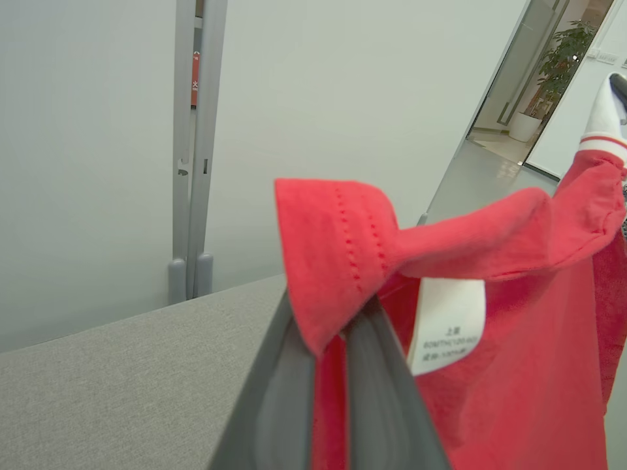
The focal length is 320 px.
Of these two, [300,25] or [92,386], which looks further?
[300,25]

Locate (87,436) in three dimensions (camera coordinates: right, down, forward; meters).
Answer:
(-0.244, 0.218, 0.340)

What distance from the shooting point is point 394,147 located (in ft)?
3.397

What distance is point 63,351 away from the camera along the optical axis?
424 mm

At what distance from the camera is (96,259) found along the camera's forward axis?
67.3 centimetres

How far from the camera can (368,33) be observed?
746 mm

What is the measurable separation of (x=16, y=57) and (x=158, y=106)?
0.204 metres

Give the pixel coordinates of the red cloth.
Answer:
(521, 365)

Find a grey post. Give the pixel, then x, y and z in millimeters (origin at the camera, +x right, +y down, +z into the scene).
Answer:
(201, 187), at (-254, -108, 721)

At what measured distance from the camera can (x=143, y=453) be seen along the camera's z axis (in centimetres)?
34.0

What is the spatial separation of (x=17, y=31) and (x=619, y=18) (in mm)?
4672

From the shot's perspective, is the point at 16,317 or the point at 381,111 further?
the point at 381,111

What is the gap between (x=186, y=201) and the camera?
2.358ft

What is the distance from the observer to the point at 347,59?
2.469ft

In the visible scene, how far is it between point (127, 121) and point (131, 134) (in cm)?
2.5

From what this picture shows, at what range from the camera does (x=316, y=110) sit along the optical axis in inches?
30.79

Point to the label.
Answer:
(445, 322)

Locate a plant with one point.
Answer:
(560, 59)

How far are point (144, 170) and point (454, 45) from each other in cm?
94.3

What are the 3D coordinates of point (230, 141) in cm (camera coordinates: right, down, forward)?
(-18.4, -20.7, 70.0)

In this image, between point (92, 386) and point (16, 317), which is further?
point (16, 317)
